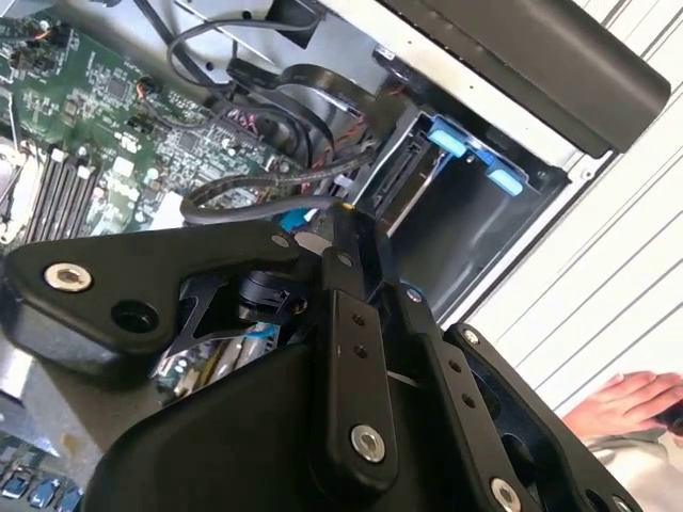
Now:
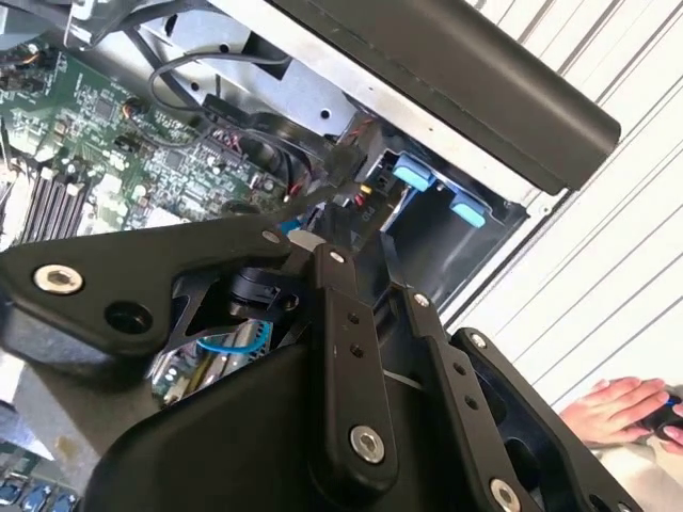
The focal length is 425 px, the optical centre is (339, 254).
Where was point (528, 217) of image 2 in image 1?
[570, 182]
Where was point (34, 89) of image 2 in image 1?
[46, 67]
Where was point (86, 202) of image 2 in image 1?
[97, 186]
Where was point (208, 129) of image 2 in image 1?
[223, 110]
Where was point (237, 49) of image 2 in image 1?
[260, 16]
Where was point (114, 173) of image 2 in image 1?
[126, 156]
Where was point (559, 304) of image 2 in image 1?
[579, 292]
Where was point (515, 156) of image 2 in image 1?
[559, 116]
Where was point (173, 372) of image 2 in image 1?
[183, 364]
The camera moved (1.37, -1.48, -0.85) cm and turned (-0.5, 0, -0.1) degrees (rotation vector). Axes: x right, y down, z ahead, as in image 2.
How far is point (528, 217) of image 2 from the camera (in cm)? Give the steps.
In image 1: (570, 182)
Lens distortion: small
Without the rotation = (570, 182) rotated by (0.5, 0, 0.1) degrees = (570, 179)
Parallax in x = 570 - 528 = 42 px
Pixels from centre = 570 - 339 = 231 px
Depth = (focal length × move right - pixels from centre × move ahead) / parallax = (425 × 1.37 - 231 × (-0.85)) / 42 = (582.25 - (-196.35)) / 42 = 778.6 / 42 = 18.5 cm
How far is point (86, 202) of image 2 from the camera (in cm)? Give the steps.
In image 1: (97, 186)
Lens distortion: small
Without the rotation = (97, 186) rotated by (0.5, 0, 0.1) degrees = (97, 182)
Parallax in y = 182 - 202 = -20 px
Pixels from centre = 182 - 254 = -72 px
Depth = (focal length × move down - pixels from centre × move ahead) / parallax = (425 × (-1.48) - (-72) × (-0.85)) / (-20) = (-629 - 61.2) / (-20) = -690.2 / (-20) = 34.5 cm
